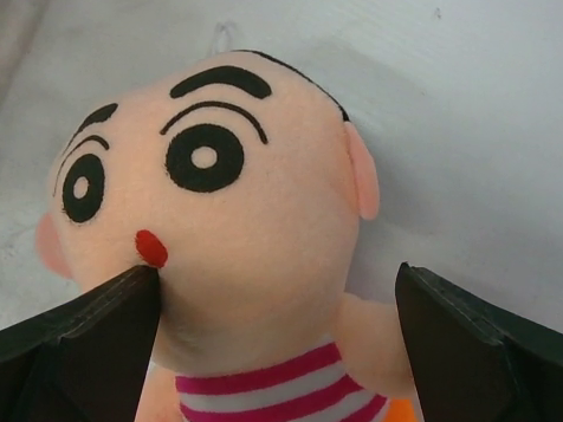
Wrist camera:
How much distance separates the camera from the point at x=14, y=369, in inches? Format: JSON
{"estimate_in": 2.8}

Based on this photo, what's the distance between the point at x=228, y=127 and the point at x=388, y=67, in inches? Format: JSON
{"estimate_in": 3.8}

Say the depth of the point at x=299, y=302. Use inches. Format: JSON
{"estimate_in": 5.2}

